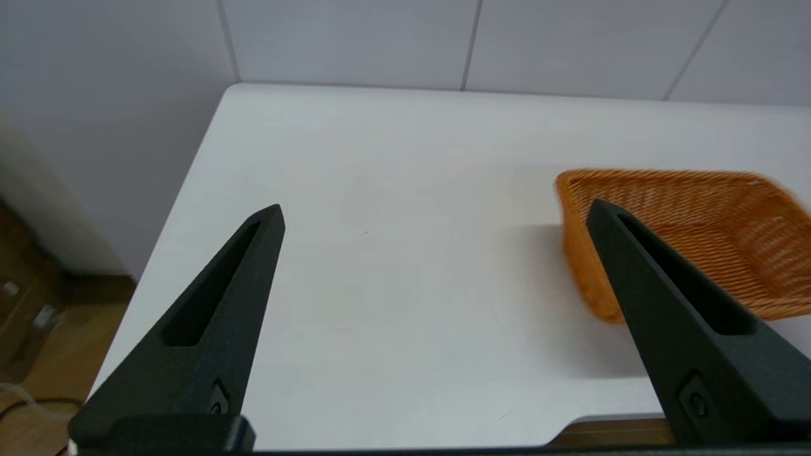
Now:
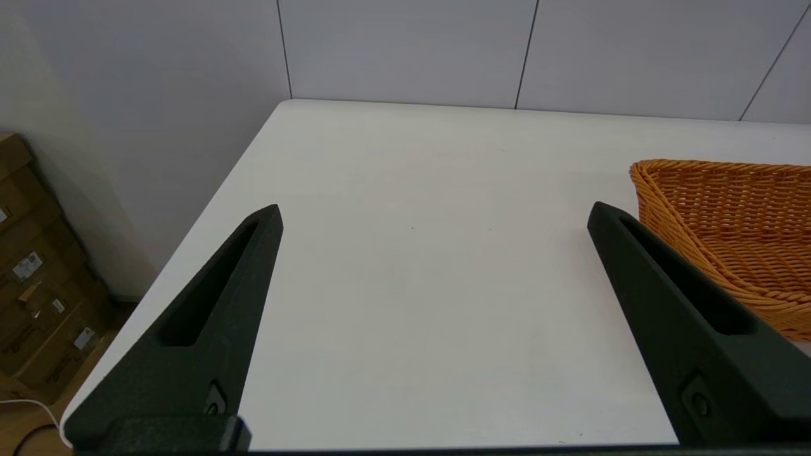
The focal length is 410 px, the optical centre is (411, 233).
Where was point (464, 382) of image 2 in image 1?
[409, 381]
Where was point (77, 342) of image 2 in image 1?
[37, 321]
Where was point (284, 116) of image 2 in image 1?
[233, 103]
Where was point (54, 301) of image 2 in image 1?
[7, 284]
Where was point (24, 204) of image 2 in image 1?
out of view
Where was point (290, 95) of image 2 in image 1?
[236, 77]
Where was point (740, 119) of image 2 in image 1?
[666, 98]
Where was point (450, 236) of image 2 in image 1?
[398, 240]
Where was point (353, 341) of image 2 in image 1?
[315, 352]
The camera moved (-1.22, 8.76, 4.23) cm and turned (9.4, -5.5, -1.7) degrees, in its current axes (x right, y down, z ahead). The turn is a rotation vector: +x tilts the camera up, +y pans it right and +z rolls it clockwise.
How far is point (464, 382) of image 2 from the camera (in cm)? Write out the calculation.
Same point in image 1: (409, 381)
Lens distortion: small
With the camera's turn undone = (409, 381) rotated by (-9.4, 5.5, 1.7) degrees = (444, 464)
Disparity in y = 464 - 382 = 82 px
Pixels from centre = 464 - 233 = 231 px
Depth = (focal length * move down - pixels from centre * move ahead) / disparity = (410 * 8.76 - 231 * 4.23) / 82 = (3591.6 - 977.13) / 82 = 2614.47 / 82 = 31.9 cm
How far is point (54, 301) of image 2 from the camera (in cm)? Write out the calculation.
Same point in image 1: (7, 284)
Lens distortion: small
With the camera's turn undone = (7, 284) rotated by (-9.4, 5.5, 1.7) degrees = (65, 336)
Disparity in y = 336 - 301 = 35 px
Pixels from centre = 336 - 233 = 103 px
Depth = (focal length * move down - pixels from centre * move ahead) / disparity = (410 * 8.76 - 103 * 4.23) / 35 = (3591.6 - 435.69) / 35 = 3155.91 / 35 = 90.2 cm
